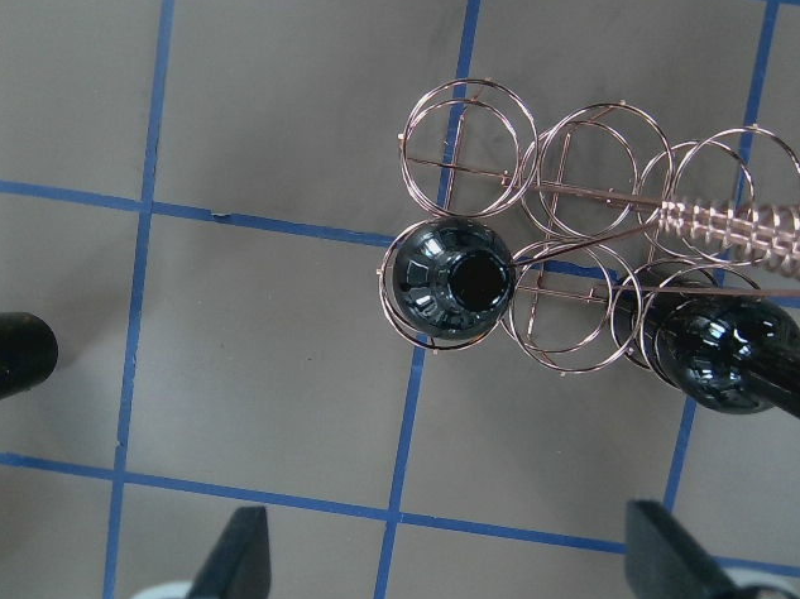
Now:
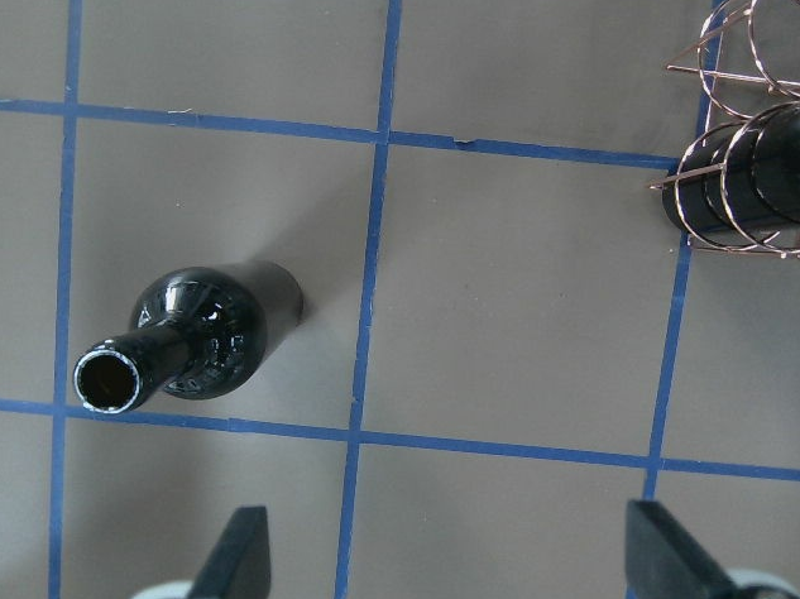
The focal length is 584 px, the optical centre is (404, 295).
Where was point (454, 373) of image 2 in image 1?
[210, 424]
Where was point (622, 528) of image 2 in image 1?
[364, 573]
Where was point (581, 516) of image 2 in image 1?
[327, 560]
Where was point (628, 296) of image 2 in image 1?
[371, 363]
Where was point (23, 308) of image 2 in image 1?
out of view
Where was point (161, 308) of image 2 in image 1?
out of view
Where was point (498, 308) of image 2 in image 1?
[251, 368]
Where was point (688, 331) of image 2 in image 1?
[425, 398]
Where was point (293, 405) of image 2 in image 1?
[63, 444]
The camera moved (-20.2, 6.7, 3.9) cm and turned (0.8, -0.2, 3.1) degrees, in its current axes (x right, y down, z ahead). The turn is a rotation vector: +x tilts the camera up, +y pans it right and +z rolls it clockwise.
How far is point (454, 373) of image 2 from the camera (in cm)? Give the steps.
Same point in image 1: (210, 424)
Lens distortion: small
Corrected for the turn = (210, 424) rotated by (-0.8, 0.2, -3.1) degrees = (219, 443)
Disparity in x = 219 − 454 = -235 px
Pixels from centre = 219 − 404 = -185 px
Depth = (focal length × move right − pixels from centre × move ahead) ÷ disparity = (584 × (-20.2) − (-185) × 3.9) ÷ (-235) = (-11796.8 − (-721.5)) ÷ (-235) = -11075.3 ÷ (-235) = 47.1 cm
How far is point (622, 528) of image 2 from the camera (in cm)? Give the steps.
Same point in image 1: (364, 573)
Lens distortion: small
Corrected for the turn = (364, 573) rotated by (-0.8, 0.2, -3.1) degrees = (381, 585)
Disparity in x = 381 − 622 = -241 px
Pixels from centre = 381 − 404 = -23 px
Depth = (focal length × move right − pixels from centre × move ahead) ÷ disparity = (584 × (-20.2) − (-23) × 3.9) ÷ (-241) = (-11796.8 − (-89.7)) ÷ (-241) = -11707.1 ÷ (-241) = 48.6 cm
